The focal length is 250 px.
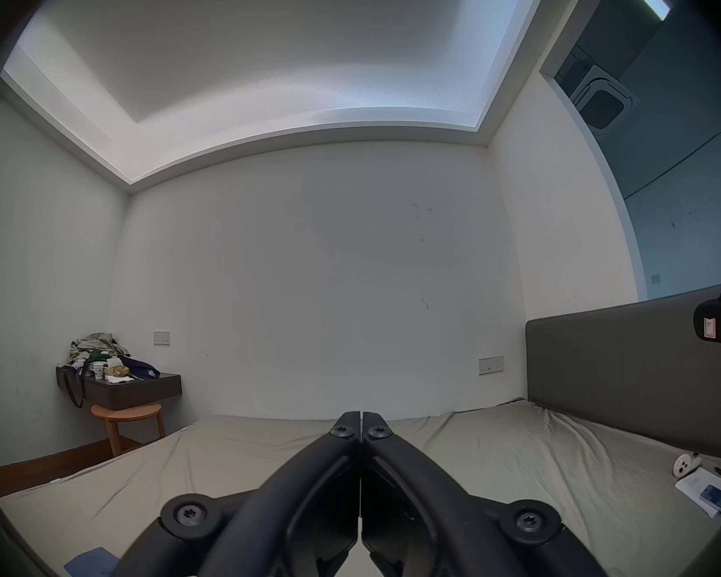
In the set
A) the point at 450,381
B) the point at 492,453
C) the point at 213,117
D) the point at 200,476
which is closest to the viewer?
the point at 200,476

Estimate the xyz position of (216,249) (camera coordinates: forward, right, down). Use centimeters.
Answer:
(150.0, -97.9, -27.7)

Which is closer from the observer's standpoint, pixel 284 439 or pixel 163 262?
pixel 284 439

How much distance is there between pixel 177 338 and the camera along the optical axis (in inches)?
54.48

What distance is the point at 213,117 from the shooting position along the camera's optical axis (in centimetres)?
150.1

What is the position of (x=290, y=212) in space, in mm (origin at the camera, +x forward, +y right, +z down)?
(1532, -455, -495)

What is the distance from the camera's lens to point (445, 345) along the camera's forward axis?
1342 mm

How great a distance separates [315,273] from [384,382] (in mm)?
746

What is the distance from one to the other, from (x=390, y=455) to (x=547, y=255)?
4.942 feet

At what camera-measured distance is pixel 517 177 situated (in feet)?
4.346

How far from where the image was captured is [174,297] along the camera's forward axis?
1.443m

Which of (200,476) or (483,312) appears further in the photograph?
(483,312)

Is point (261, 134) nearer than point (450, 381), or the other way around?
point (450, 381)

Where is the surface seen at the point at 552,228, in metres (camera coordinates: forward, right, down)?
(1.068, 1.043, -0.348)

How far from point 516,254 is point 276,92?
208.2 cm

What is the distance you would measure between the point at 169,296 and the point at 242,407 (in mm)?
955

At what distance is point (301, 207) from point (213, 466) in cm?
148.2

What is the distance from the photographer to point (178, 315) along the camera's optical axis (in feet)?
4.646

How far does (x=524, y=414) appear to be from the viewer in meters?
1.003

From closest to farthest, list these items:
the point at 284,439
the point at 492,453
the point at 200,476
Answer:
the point at 200,476, the point at 492,453, the point at 284,439

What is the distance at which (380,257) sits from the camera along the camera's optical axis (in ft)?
4.776

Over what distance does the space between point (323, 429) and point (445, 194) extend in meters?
1.615

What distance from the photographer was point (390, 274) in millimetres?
1434
